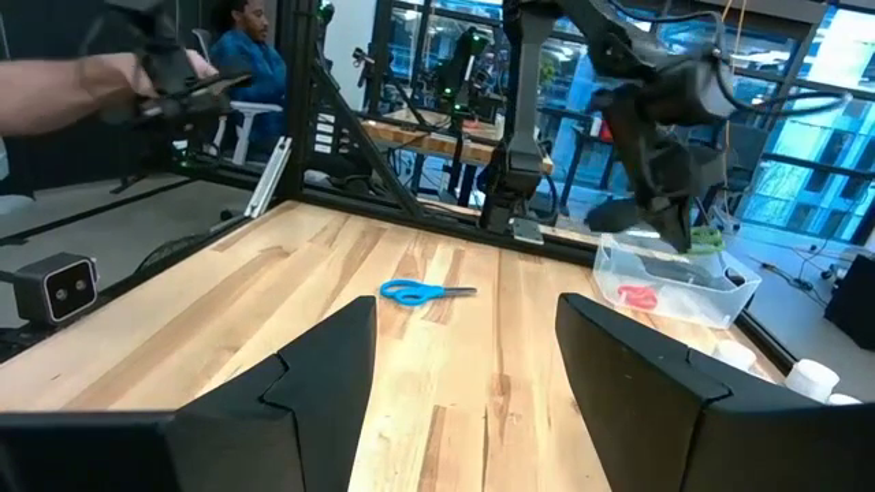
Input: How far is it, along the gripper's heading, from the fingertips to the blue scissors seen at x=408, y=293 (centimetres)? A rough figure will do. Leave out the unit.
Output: 39
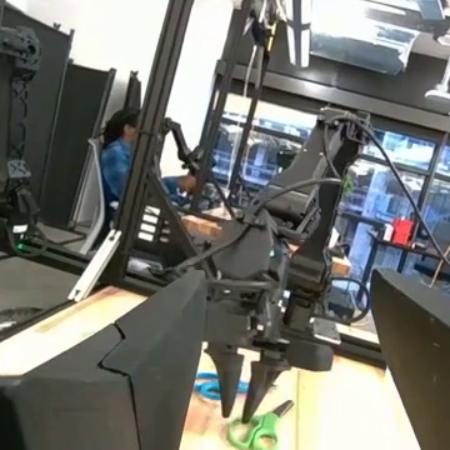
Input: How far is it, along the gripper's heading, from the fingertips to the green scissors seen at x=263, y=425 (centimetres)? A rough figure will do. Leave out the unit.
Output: 26
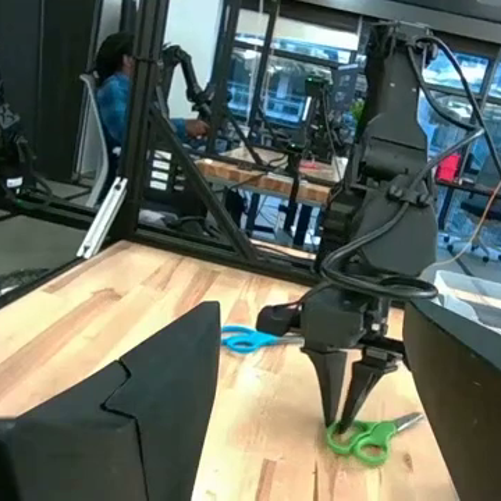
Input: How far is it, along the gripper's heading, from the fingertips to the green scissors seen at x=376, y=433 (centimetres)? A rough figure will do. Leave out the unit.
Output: 24
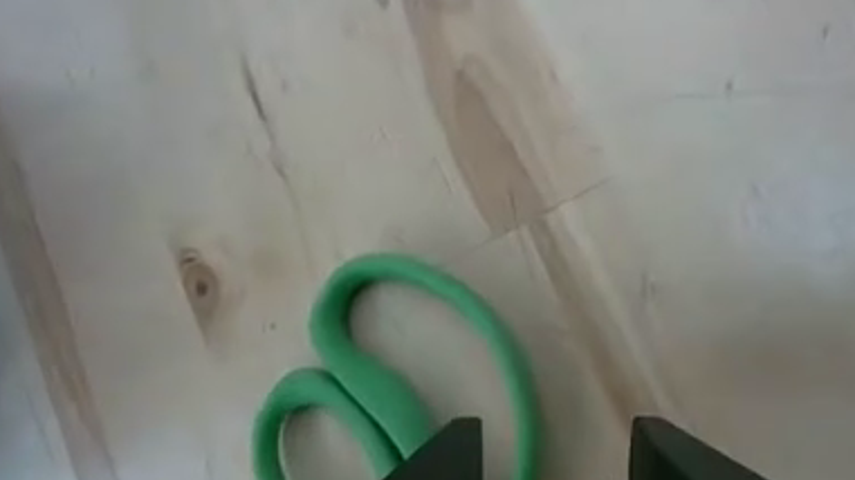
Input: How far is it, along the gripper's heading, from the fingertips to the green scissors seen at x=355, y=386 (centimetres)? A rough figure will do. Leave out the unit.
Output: 3
